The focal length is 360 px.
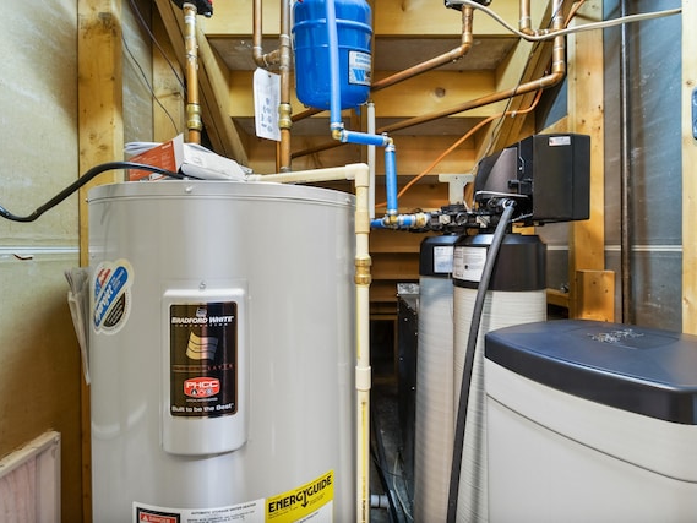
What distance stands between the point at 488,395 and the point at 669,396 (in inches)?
11.2

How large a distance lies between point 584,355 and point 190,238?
2.09ft

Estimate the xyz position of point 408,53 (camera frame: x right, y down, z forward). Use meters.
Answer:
(0.27, -0.92, 1.61)

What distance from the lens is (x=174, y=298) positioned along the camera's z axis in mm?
591

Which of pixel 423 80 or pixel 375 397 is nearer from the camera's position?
pixel 423 80

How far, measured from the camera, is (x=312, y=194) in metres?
0.68

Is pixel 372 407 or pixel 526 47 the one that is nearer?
pixel 526 47

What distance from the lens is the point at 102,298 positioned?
0.65 metres

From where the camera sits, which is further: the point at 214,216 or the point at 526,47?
the point at 526,47

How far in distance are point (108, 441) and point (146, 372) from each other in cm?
18

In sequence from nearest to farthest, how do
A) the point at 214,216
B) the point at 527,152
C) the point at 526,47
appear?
the point at 214,216
the point at 527,152
the point at 526,47

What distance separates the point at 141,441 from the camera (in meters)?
0.62

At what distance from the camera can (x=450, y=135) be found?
1942 millimetres

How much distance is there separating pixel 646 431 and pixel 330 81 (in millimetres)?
1178

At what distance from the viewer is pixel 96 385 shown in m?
0.68

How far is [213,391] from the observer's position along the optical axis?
0.59 m

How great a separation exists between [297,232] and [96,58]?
929 millimetres

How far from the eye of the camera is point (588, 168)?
0.90 metres

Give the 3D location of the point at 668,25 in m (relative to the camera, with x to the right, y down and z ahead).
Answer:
(0.87, -0.64, 0.99)

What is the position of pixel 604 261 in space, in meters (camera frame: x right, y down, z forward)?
(0.86, 0.00, 1.23)

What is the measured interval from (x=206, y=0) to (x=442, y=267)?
110 centimetres

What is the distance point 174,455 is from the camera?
1.99 feet

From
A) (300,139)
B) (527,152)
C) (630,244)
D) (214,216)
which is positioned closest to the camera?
(214,216)
